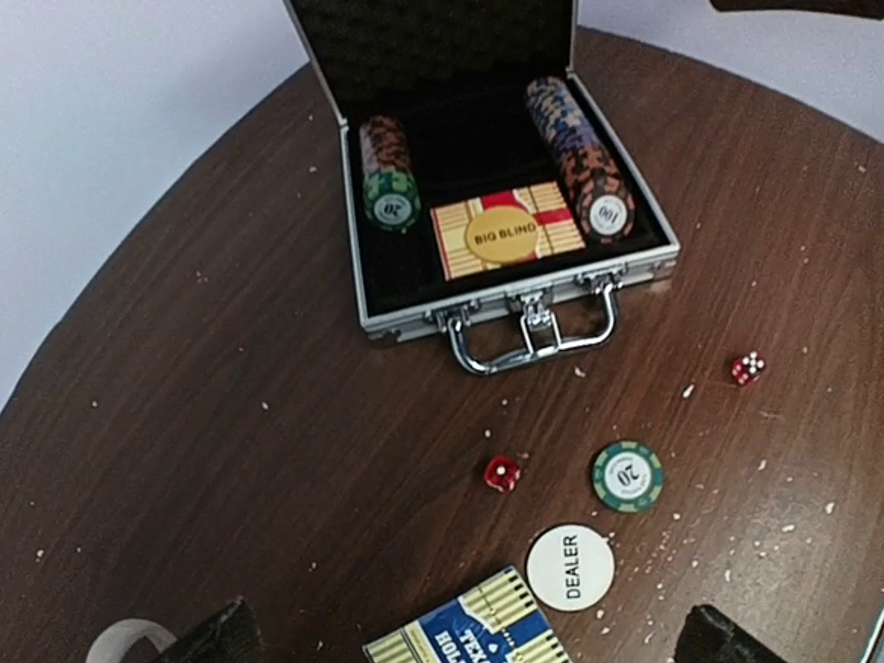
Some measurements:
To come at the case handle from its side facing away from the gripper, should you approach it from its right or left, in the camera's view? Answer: Right.
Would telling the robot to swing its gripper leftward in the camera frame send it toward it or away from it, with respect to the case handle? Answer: Away from it.
